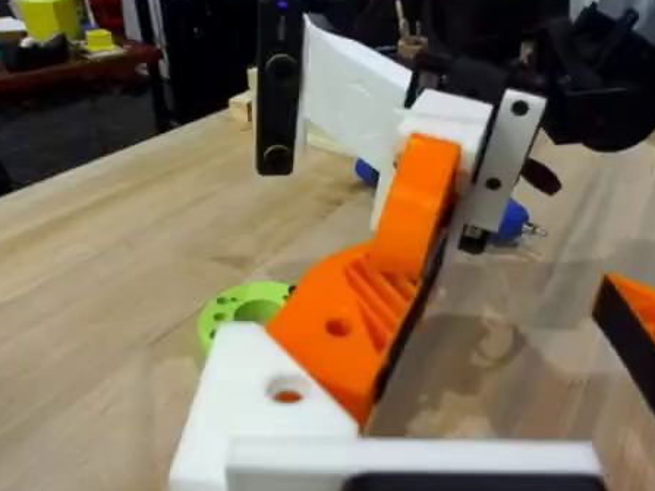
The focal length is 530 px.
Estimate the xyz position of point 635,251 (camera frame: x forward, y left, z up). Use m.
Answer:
(0.508, -0.301, -0.006)

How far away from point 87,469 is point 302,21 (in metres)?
0.30

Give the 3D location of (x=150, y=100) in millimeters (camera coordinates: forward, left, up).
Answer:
(3470, 1126, 924)

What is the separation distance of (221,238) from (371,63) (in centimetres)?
28.2

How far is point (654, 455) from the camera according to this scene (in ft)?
1.05

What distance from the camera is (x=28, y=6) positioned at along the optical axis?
1456mm

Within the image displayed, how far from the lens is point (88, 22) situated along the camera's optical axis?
5.435 ft

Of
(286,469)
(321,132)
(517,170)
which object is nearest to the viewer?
(286,469)

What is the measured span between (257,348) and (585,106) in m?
0.22

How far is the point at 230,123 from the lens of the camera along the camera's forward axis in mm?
783

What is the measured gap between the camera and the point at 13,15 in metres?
1.84

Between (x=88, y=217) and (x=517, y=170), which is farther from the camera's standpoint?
(x=88, y=217)

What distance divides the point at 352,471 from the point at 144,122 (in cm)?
329.3

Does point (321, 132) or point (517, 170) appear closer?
point (517, 170)

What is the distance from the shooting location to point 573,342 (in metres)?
0.40

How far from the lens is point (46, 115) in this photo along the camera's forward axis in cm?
325.2

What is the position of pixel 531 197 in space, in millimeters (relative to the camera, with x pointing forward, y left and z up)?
(601, -233, 55)

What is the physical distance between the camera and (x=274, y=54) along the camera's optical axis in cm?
33.9

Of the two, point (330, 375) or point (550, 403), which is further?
point (550, 403)

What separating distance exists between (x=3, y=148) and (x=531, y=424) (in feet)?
10.25

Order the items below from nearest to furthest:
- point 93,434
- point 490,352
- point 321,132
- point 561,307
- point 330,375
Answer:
1. point 330,375
2. point 93,434
3. point 490,352
4. point 561,307
5. point 321,132

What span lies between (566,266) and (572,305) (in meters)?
0.06

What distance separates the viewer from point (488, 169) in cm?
25.1
